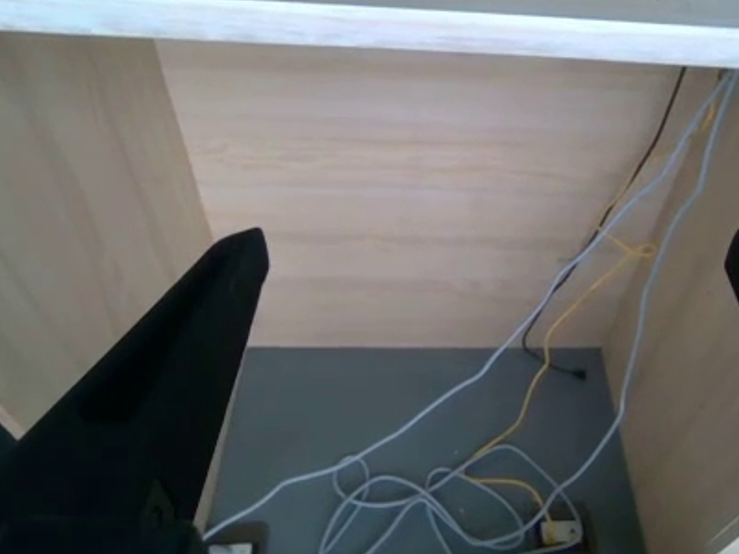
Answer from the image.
<question>Where along the depth axis is the spot at (326, 158), counting from the camera (millimeters)? Leave out the unit.</question>
<answer>955</answer>
<question>Estimate the real-world distance between the spot at (486, 136) and the spot at (404, 358). (Unit: millimeters) Leave out the unit.</question>
<answer>549</answer>
<question>I need to know if the spot at (610, 330) is closer than 900 mm to the camera.</question>
<answer>no</answer>
<question>Compute the depth of the spot at (499, 497) in camera coordinates. (Unit: millimeters) Leave out the unit.</question>
<answer>1104</answer>
